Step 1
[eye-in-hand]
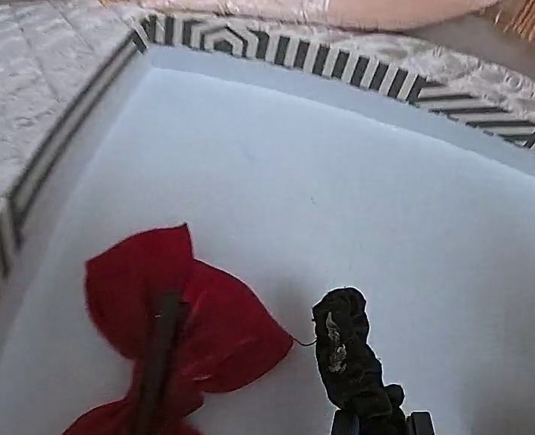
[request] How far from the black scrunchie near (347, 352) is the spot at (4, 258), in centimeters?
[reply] 12.7
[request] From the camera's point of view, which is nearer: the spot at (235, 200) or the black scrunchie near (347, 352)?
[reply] black scrunchie near (347, 352)
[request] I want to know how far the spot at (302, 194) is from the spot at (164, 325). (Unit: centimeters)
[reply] 9.2
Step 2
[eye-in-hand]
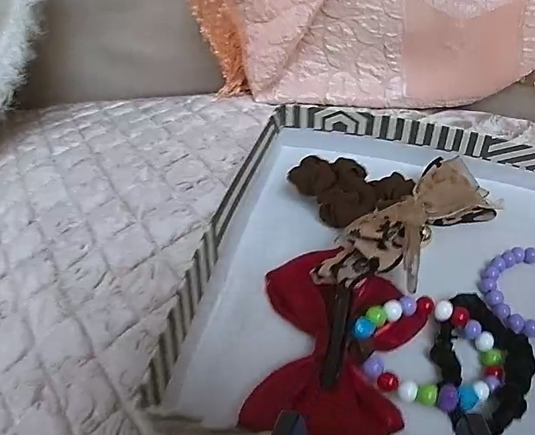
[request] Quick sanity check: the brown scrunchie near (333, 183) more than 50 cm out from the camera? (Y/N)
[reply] N
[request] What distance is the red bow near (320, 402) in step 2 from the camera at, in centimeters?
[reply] 17.7
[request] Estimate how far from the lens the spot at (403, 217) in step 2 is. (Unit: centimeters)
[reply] 21.9
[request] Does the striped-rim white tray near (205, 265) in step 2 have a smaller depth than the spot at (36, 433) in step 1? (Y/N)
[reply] N
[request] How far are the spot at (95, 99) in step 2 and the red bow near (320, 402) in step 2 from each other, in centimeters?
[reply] 43.6
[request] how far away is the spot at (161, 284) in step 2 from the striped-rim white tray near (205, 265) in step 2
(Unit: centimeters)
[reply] 4.5
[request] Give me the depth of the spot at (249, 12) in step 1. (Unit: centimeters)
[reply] 30.6
